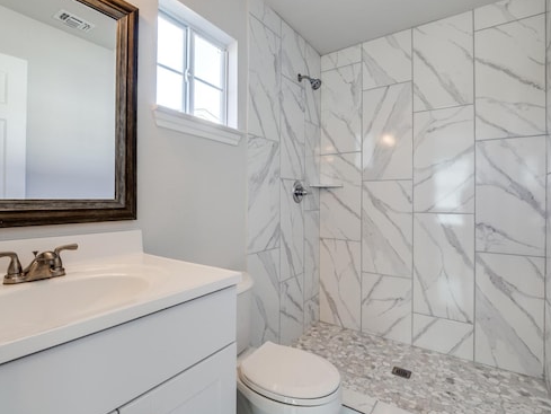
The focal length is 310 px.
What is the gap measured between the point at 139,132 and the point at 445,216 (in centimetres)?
199

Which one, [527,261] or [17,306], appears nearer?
[17,306]

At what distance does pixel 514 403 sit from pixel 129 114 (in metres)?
2.31

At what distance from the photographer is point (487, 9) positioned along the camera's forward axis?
6.72 feet

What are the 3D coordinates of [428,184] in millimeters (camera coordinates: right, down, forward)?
(1047, -162, 2227)

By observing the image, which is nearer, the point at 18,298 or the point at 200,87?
the point at 18,298

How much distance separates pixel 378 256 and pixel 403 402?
980 mm

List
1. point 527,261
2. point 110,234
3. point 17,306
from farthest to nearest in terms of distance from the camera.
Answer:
point 527,261, point 110,234, point 17,306

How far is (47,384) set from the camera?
0.50m

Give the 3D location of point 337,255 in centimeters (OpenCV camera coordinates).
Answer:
(49, 39, 257)

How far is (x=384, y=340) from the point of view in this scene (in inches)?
93.4

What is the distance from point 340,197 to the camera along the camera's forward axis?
100 inches

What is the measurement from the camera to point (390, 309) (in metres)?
2.37

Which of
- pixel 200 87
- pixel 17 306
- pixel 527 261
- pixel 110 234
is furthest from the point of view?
pixel 527 261

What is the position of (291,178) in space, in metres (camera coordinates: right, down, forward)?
(0.10, -0.21, 2.21)

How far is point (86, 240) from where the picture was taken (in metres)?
1.01

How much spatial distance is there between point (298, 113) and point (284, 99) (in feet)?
0.65

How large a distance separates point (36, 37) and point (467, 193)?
239 cm

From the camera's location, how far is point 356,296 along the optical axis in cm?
250

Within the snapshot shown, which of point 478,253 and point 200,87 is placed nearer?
point 200,87

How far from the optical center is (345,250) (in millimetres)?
2531

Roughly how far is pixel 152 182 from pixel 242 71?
2.97 feet

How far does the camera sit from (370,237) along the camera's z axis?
7.98 ft
